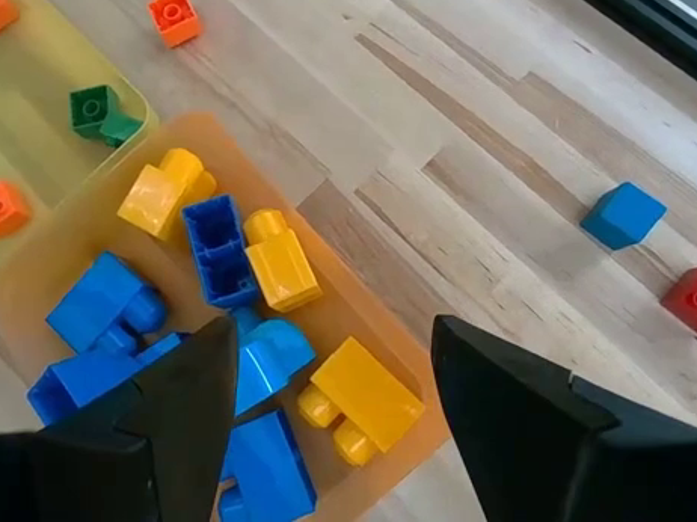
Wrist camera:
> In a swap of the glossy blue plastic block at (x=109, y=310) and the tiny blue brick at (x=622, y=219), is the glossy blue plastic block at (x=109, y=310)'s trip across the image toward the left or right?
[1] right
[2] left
[1]
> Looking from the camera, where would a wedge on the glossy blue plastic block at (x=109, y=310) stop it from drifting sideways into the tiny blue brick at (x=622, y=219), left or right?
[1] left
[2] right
[2]
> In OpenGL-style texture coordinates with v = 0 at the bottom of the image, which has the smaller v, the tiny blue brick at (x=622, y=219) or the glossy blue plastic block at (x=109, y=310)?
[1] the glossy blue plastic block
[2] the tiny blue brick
[1]
